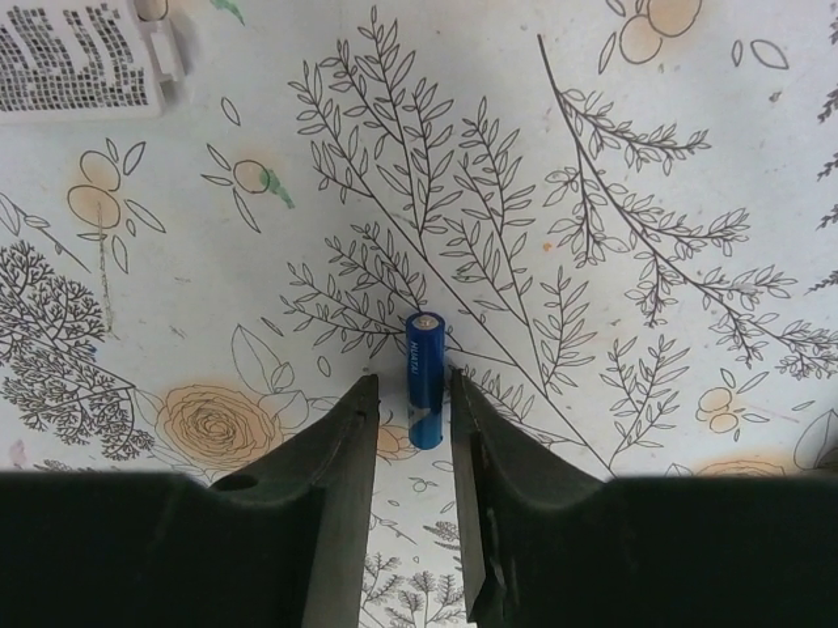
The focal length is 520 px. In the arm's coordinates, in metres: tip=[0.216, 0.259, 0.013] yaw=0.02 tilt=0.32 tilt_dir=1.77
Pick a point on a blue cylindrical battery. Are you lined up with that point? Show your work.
Blue cylindrical battery: pixel (426, 327)
Where the gripper would land: (414, 385)
Error right in the image: about 0.003 m
Error up in the image: about 0.024 m
Image right, in the arm's axes = (cos(yaw), sin(yaw)) = (cos(0.02), sin(0.02)) = (1.000, 0.020)
Image up, in the arm's axes = (-sin(yaw), cos(yaw)) = (-0.020, 1.000)
Move = error right * image right + error up * image up = 0.003 * (1.000, 0.020) + 0.024 * (-0.020, 1.000) = (0.003, 0.024) m
New position = tip + move = (0.216, 0.259) + (0.003, 0.024) = (0.219, 0.283) m
Length of the move = sqrt(0.003^2 + 0.024^2) = 0.024 m
Lined up (within 0.02 m)? 0.024 >= 0.02, so no
